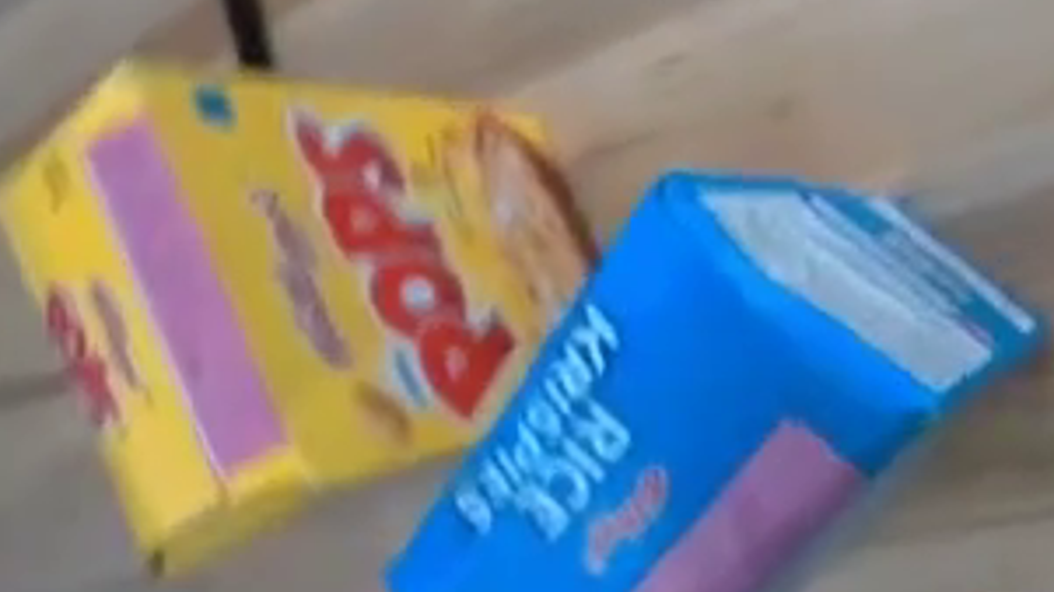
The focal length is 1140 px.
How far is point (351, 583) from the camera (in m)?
0.33
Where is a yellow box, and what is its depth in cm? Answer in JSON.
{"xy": [302, 246], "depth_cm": 18.6}
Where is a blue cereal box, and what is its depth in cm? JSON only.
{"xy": [779, 334], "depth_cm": 12.7}
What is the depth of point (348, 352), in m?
0.18
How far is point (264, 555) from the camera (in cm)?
34.2
